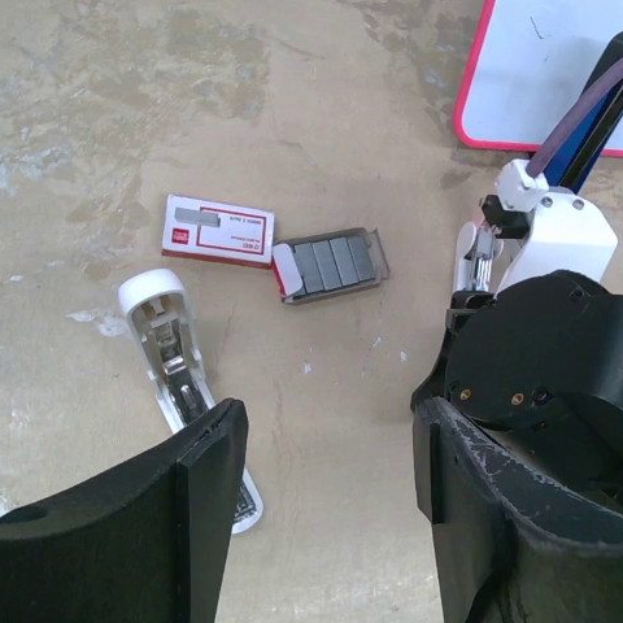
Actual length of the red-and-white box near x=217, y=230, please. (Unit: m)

about 0.067 m

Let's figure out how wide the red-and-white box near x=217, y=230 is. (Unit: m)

about 0.036 m

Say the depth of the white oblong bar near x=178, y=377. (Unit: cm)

about 30.5 cm

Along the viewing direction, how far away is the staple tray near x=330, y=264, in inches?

about 15.2 in

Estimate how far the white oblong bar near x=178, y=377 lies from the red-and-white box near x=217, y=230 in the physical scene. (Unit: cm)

about 10.2 cm

